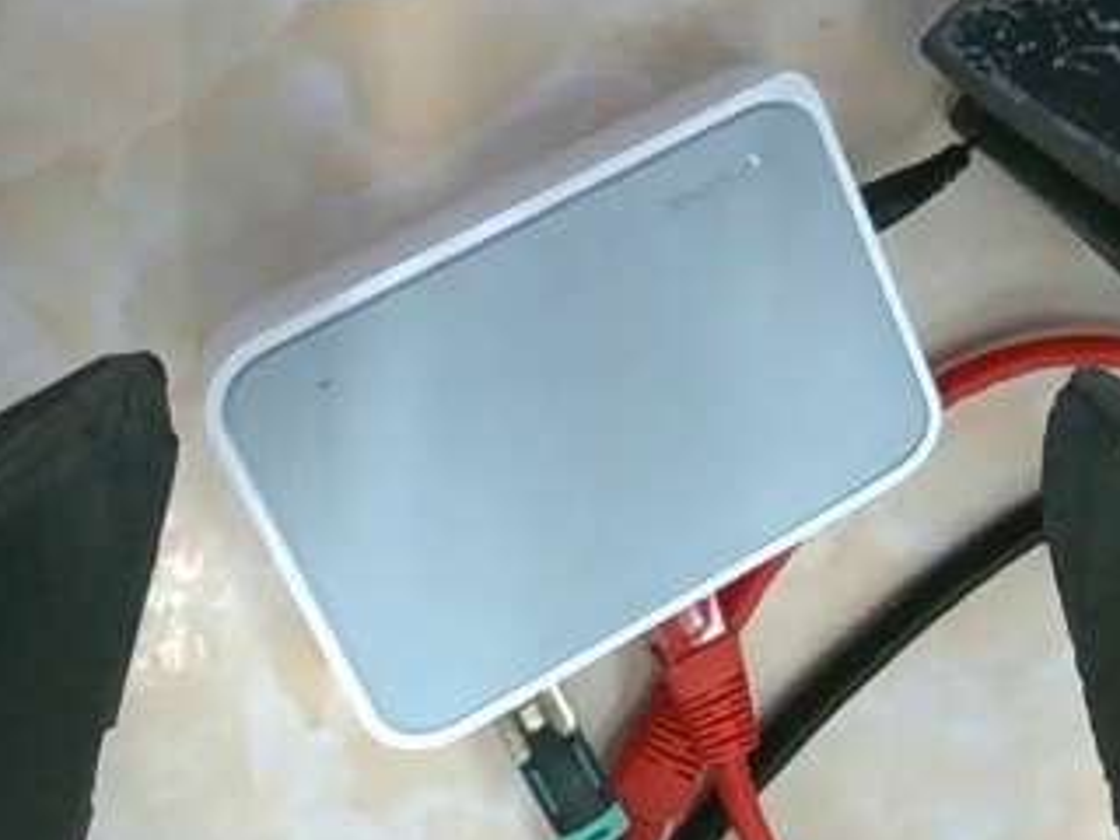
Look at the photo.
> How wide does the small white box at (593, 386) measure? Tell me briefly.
Close to 7.1 centimetres.
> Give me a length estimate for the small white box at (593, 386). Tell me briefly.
I make the small white box at (593, 386) about 10.2 centimetres.
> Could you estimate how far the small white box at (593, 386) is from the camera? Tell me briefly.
About 22.6 centimetres.
